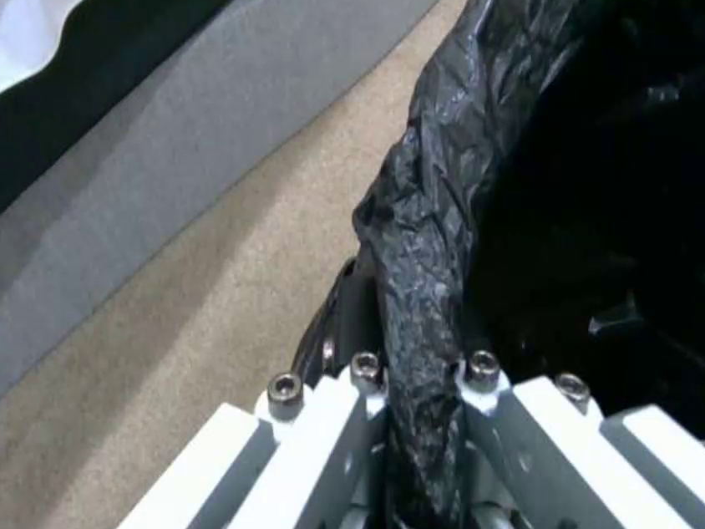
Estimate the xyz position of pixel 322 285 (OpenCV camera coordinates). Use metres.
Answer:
(-0.037, 0.019, 0.494)

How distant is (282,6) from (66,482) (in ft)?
1.44

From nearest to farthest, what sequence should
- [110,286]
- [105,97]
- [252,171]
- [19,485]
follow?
[105,97] → [19,485] → [110,286] → [252,171]

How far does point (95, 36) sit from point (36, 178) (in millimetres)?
95

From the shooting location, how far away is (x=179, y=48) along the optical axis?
395mm

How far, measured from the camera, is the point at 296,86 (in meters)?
0.55

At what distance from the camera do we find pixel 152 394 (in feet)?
1.43

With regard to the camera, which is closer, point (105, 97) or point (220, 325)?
point (105, 97)

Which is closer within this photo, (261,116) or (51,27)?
(51,27)

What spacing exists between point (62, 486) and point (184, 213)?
0.25 metres

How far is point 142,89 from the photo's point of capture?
0.38 m

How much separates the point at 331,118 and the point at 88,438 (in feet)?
1.42

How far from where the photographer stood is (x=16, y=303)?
1.272ft

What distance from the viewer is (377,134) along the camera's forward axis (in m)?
0.61

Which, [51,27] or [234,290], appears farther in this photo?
[234,290]

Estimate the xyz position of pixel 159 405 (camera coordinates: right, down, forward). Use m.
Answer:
(-0.204, 0.112, 0.429)

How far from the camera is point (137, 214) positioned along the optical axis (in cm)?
44.8

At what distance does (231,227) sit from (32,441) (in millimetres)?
267

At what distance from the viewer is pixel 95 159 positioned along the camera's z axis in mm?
378

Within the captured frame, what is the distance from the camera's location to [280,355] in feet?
1.49

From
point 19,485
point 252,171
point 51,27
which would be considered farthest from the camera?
point 252,171

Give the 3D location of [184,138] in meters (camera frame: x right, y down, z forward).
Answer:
(-0.184, -0.104, 0.447)

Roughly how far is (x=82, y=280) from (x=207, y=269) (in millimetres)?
129
